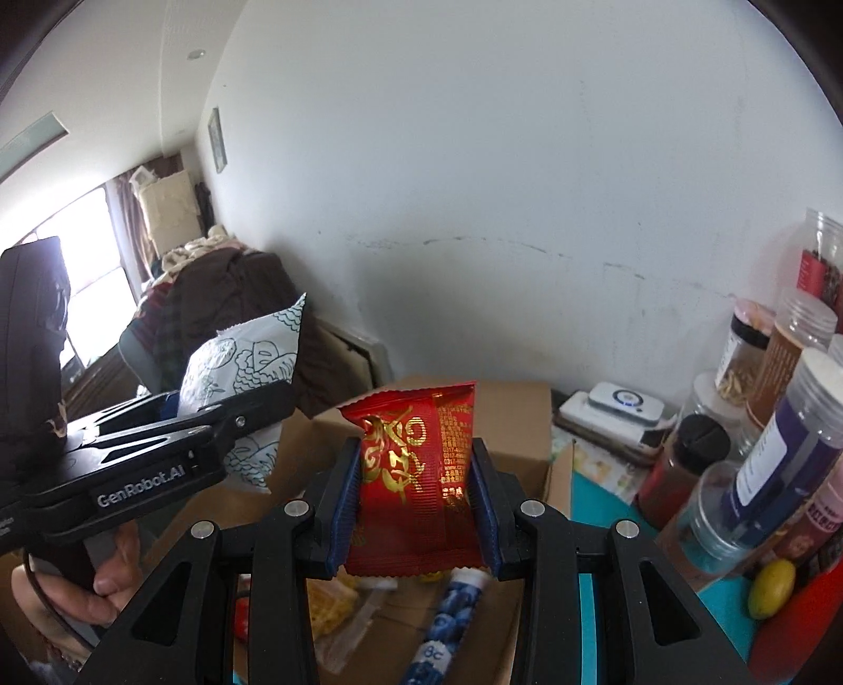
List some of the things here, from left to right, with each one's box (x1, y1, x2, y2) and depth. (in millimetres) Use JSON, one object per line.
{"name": "cardboard box", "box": [146, 378, 572, 685], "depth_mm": 315}
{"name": "picture frame", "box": [208, 107, 227, 174], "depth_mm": 1203}

